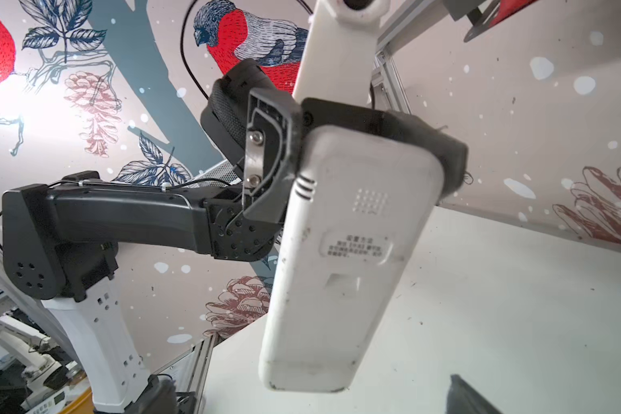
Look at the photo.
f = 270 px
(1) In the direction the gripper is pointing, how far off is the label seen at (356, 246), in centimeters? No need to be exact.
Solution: 3cm
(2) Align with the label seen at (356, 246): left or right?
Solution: Right
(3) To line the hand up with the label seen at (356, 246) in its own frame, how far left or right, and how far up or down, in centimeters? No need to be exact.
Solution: Right 2cm / up 4cm
